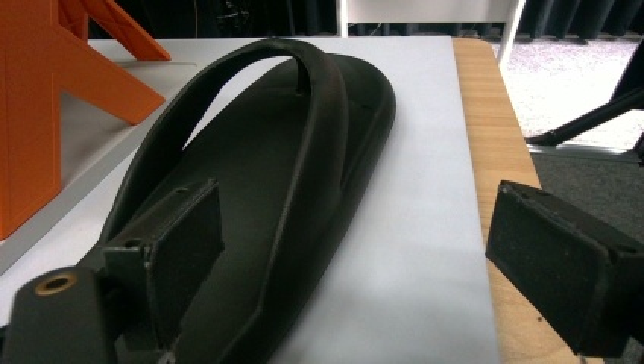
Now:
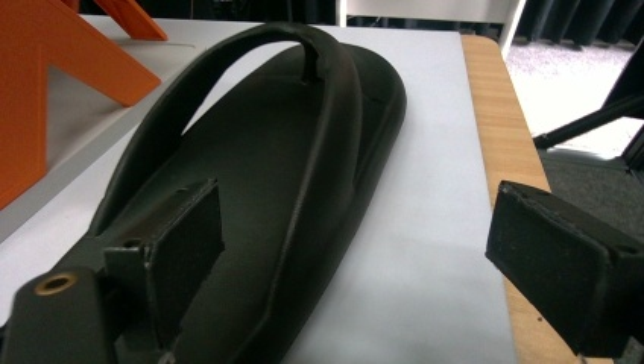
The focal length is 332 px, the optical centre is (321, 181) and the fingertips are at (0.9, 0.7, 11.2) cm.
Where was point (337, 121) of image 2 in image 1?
[322, 129]
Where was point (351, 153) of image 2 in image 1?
[337, 158]
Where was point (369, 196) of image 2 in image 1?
[359, 197]
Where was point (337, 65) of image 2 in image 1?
[323, 77]
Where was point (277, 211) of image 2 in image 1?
[270, 216]
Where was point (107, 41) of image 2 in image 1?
[112, 64]
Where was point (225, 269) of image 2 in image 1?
[223, 270]
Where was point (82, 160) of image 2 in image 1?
[94, 176]
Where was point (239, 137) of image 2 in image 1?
[236, 148]
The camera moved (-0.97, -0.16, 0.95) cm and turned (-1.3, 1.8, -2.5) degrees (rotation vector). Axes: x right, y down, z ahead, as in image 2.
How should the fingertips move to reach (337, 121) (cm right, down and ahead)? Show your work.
Match in image 1: (322, 129)
Lens distortion: small
Without the rotation = (322, 129) rotated by (1.3, -1.8, 2.5) degrees = (314, 121)
Shift in x = 314 - 337 = -23 px
Pixels from centre = 314 - 321 = -7 px
Depth = (focal length * move right - pixels from centre * move ahead) / shift = (332 * (-0.97) - (-7) * 0.95) / (-23) = (-322.04 - (-6.65)) / (-23) = -315.39 / (-23) = 13.7 cm
Right of the camera = (x - centre x) * depth / focal length = (337 - 321) * 13.7 / 332 = 0.7 cm
Down from the camera = (y - centre y) * depth / focal length = (121 - 181) * 13.7 / 332 = -2.5 cm
Offset = (right, down, depth) - fingertips = (0.7, -2.5, 13.7) - (0.9, 0.7, 11.2) = (-0.2, -3.2, 2.5) cm
Would the fingertips close on that exact spot? no
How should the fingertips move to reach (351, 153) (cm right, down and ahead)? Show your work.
Match in image 1: (337, 158)
Lens distortion: small
Without the rotation = (337, 158) rotated by (1.3, -1.8, 2.5) degrees = (328, 151)
Shift in x = 328 - 351 = -23 px
Pixels from centre = 328 - 321 = 7 px
Depth = (focal length * move right - pixels from centre * move ahead) / shift = (332 * (-0.97) - 7 * 0.95) / (-23) = (-322.04 - 6.65) / (-23) = -328.69 / (-23) = 14.3 cm
Right of the camera = (x - centre x) * depth / focal length = (351 - 321) * 14.3 / 332 = 1.3 cm
Down from the camera = (y - centre y) * depth / focal length = (153 - 181) * 14.3 / 332 = -1.2 cm
Offset = (right, down, depth) - fingertips = (1.3, -1.2, 14.3) - (0.9, 0.7, 11.2) = (0.4, -1.9, 3.1) cm
Would the fingertips close on that exact spot? no
